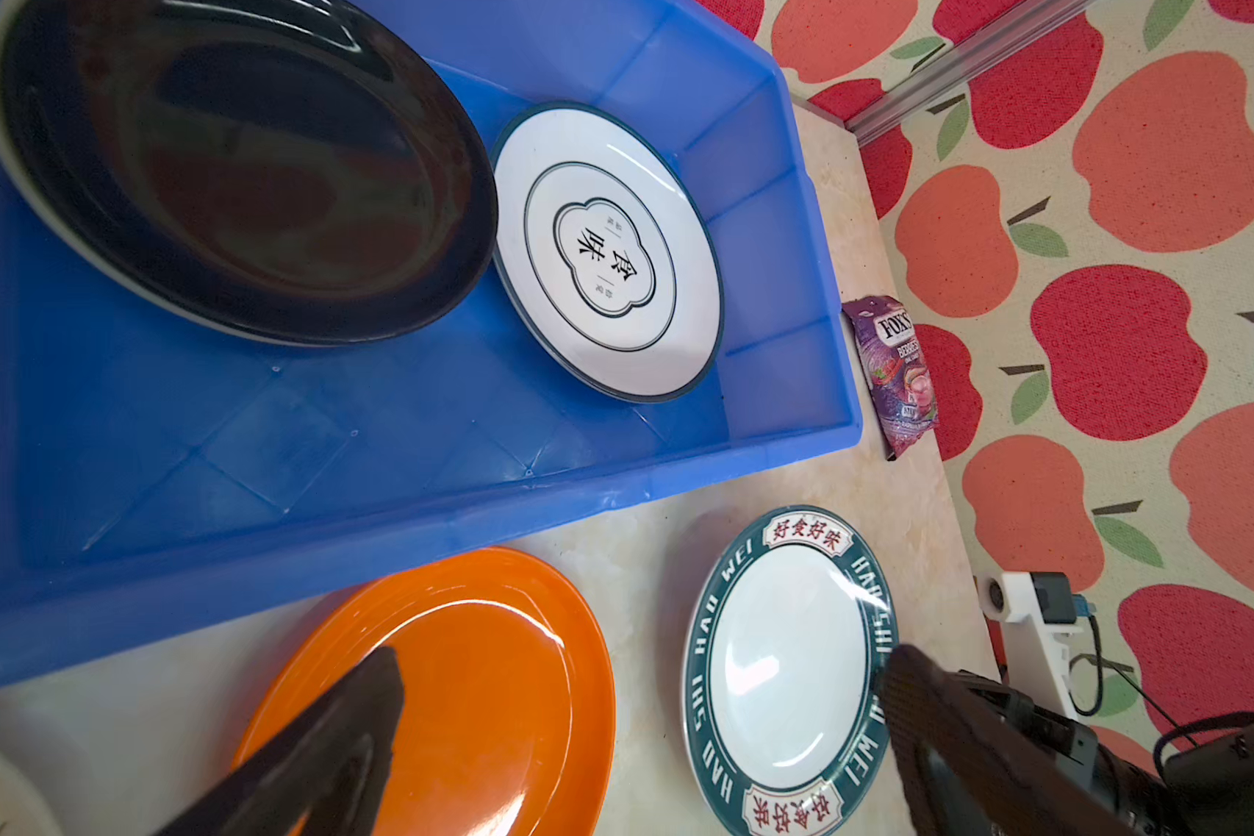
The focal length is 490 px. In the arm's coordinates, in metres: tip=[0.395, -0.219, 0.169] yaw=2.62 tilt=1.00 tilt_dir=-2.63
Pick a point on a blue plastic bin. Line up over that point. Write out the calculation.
Blue plastic bin: at (192, 476)
Going straight down, the gripper lands at: (414, 620)
Offset right in the image: about -0.079 m
Offset up in the image: about 0.047 m
Image right, in the arm's axes = (cos(yaw), sin(yaw)) = (cos(2.62), sin(2.62)) = (-0.867, 0.498)
Image up, in the arm's axes = (-sin(yaw), cos(yaw)) = (-0.498, -0.867)
Move = offset right * image right + offset up * image up = -0.079 * (-0.867, 0.498) + 0.047 * (-0.498, -0.867) = (0.045, -0.080) m
New position = tip + move = (0.395, -0.219) + (0.045, -0.080) = (0.440, -0.299) m
Distance to move = sqrt(0.045^2 + (-0.080)^2) = 0.092 m
Lined up to begin with (within 0.02 m)? 0.092 >= 0.02, so no
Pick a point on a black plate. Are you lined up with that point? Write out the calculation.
Black plate: at (240, 145)
Going straight down, the gripper lands at: (414, 620)
Offset right in the image: about -0.090 m
Offset up in the image: about 0.157 m
Image right, in the arm's axes = (cos(yaw), sin(yaw)) = (cos(2.62), sin(2.62)) = (-0.867, 0.498)
Image up, in the arm's axes = (-sin(yaw), cos(yaw)) = (-0.498, -0.867)
Move = offset right * image right + offset up * image up = -0.090 * (-0.867, 0.498) + 0.157 * (-0.498, -0.867) = (0.000, -0.181) m
New position = tip + move = (0.395, -0.219) + (0.000, -0.181) = (0.395, -0.400) m
Distance to move = sqrt(0.000^2 + (-0.181)^2) = 0.181 m
Lined up (within 0.02 m)? 0.181 >= 0.02, so no
